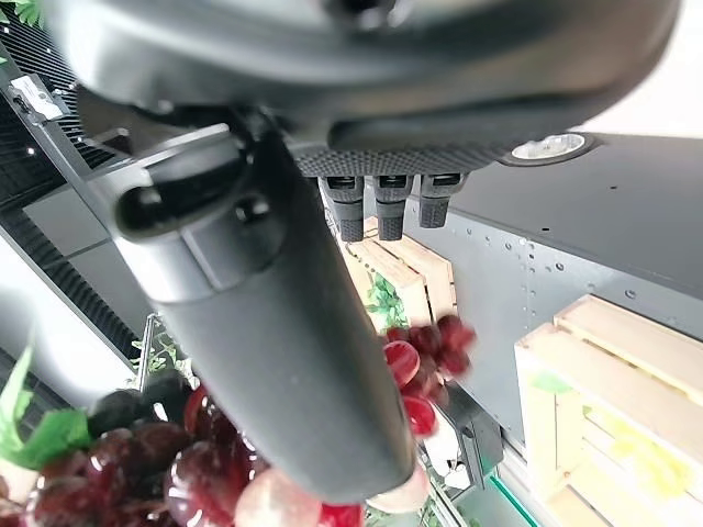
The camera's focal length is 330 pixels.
Q: Compute the norm of the vector from pixel (424, 172) to pixel (455, 323). Answer in mm. No need to be exact.
A: 108 millimetres
Q: Compute the norm of the vector from pixel (579, 268) to pixel (590, 452). Answer in mm. No need to be exact.
A: 404 millimetres
Q: Compute the norm of the vector from pixel (653, 287) to pixel (321, 461). Answer in mm. No need to be exact.
A: 453 millimetres
Q: Give me the range from the camera to pixel (321, 461). Answer in mm. No need to be exact.
A: 70 millimetres
Q: Which is the far one, pixel (579, 268) or pixel (424, 172)?
A: pixel (579, 268)
Q: Okay, pixel (580, 345) versus pixel (590, 452): which one's closer to the camera?
A: pixel (580, 345)
Q: Give the depth of pixel (653, 287) relative to the camera. Answer in mm. No need to be exact.
A: 364 millimetres
